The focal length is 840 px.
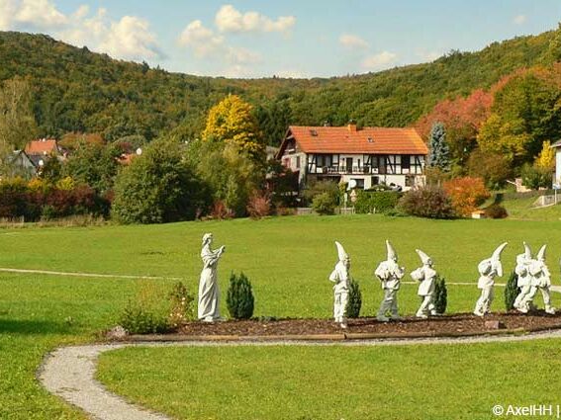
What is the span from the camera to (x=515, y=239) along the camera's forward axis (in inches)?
1879

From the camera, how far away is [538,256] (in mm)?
20642

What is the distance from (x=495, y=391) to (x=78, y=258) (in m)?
31.4

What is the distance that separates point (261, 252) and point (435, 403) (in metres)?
32.5

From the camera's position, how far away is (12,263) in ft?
126

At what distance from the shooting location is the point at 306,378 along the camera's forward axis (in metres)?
13.7

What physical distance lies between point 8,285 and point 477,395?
20.6 meters

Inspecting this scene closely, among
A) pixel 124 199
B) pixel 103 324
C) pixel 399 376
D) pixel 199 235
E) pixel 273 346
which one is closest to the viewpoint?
pixel 399 376

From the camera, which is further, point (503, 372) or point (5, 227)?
point (5, 227)

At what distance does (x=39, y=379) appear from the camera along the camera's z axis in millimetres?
13466

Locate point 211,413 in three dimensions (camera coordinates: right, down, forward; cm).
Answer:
(-93, 275, 1134)

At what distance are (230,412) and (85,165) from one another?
69913 mm

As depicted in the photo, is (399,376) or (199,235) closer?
(399,376)

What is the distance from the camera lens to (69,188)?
234 feet

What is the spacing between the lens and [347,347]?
54.4 ft

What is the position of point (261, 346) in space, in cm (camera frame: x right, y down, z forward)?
(-37, 270, 1668)

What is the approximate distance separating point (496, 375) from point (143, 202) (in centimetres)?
5511

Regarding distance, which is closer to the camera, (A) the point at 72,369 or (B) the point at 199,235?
(A) the point at 72,369

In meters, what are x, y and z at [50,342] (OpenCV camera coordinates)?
(-4.67, 2.69, 17.03)

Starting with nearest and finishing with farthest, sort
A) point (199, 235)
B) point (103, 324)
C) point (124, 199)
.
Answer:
point (103, 324) < point (199, 235) < point (124, 199)

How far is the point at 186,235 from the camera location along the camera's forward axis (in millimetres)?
53975

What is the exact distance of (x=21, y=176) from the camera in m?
75.1

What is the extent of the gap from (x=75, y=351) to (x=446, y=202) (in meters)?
48.0
